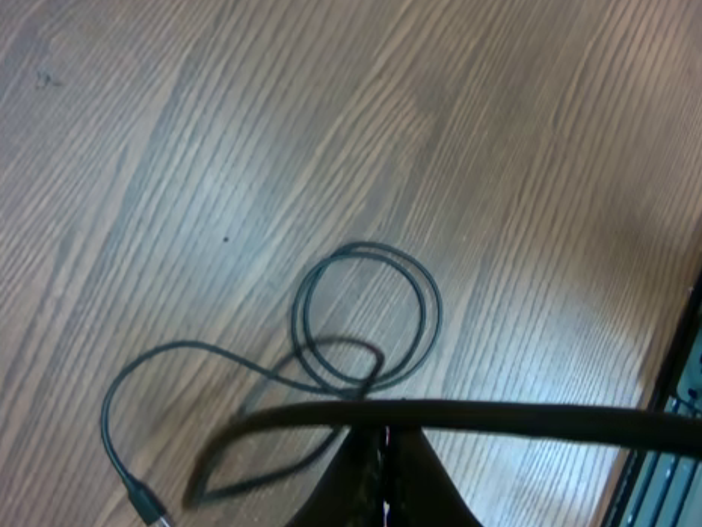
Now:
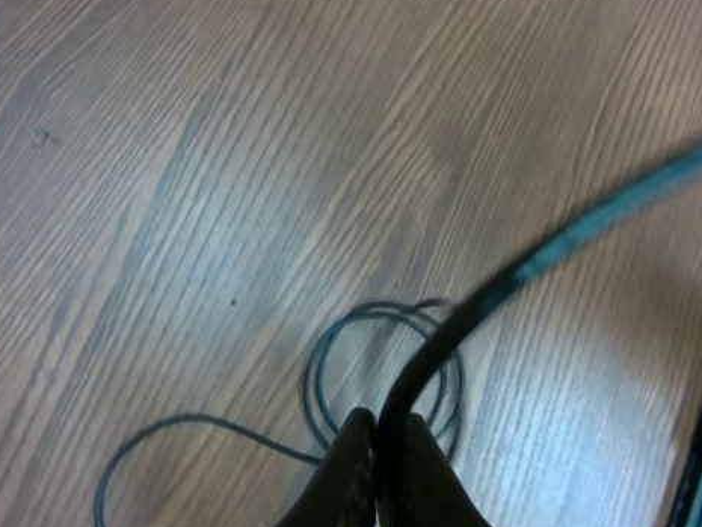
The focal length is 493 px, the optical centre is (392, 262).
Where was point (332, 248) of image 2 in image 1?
[319, 191]
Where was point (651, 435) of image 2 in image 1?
[619, 373]
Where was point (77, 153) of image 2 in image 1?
[77, 96]
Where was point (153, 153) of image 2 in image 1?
[149, 97]
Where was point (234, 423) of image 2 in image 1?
[227, 350]
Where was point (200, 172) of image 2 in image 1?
[193, 117]
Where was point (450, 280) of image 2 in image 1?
[431, 224]
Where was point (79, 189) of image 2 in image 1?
[80, 131]
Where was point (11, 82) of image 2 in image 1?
[12, 26]
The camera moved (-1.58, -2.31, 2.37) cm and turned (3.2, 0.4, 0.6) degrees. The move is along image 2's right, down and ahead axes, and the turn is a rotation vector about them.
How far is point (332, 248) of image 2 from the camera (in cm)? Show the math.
In image 1: (319, 191)
Lens distortion: small
With the camera's turn undone = (319, 191) rotated by (-3.2, -0.4, -0.6) degrees = (315, 220)
Shift in y = 220 - 248 = -28 px
Pixels from centre = 220 - 262 = -42 px
Depth = (focal length * move down - pixels from centre * move ahead) / shift = (493 * (-2.31) - (-42) * 2.37) / (-28) = (-1138.83 - (-99.54)) / (-28) = -1039.29 / (-28) = 37.1 cm
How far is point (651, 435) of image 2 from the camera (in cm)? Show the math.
In image 1: (619, 373)
Lens distortion: small
With the camera's turn undone = (619, 373) rotated by (-3.2, -0.4, -0.6) degrees = (619, 400)
Shift in y = 400 - 435 = -35 px
Pixels from centre = 400 - 262 = 138 px
Depth = (focal length * move down - pixels from centre * move ahead) / shift = (493 * (-2.31) - 138 * 2.37) / (-35) = (-1138.83 - 327.06) / (-35) = -1465.89 / (-35) = 41.9 cm
